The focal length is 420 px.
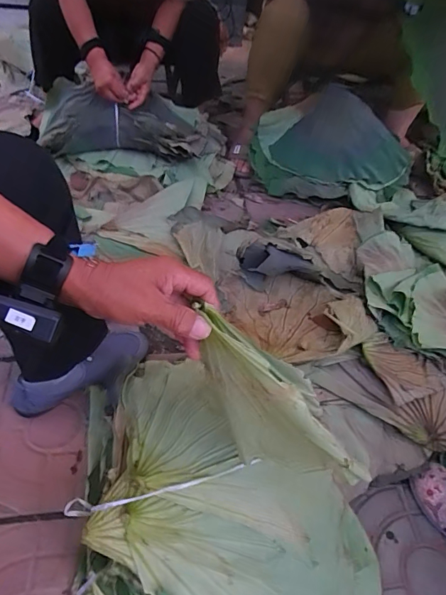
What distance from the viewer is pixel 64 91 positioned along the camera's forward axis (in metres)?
1.398

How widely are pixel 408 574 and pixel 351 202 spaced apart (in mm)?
990

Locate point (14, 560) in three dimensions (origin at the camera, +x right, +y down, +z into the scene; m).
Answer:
(-0.318, 0.401, 0.648)

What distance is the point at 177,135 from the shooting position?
1.305 m

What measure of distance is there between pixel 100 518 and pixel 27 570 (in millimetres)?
215

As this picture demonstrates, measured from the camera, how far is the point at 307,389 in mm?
459

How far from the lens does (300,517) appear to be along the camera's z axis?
636 mm

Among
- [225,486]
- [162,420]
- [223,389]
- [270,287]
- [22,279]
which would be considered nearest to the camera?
[22,279]

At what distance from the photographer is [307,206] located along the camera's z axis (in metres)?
1.373

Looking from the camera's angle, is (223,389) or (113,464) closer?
(223,389)

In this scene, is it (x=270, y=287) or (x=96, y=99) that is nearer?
(x=270, y=287)

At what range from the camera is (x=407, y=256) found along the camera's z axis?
3.665 feet

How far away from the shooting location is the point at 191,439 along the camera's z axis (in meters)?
0.667

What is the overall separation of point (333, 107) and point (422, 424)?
1102 millimetres

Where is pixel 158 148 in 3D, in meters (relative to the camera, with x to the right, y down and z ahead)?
(-0.197, -0.458, 1.302)

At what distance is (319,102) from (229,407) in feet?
4.031

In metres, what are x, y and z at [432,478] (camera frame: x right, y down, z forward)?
(0.371, 0.322, 0.755)

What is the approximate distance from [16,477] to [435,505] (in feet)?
2.360

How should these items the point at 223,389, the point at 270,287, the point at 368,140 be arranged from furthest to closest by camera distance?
the point at 368,140 → the point at 270,287 → the point at 223,389

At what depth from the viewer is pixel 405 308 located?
3.021 ft

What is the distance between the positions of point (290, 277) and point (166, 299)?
0.616 meters

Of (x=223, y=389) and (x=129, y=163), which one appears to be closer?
(x=223, y=389)

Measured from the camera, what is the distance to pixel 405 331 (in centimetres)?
92.2
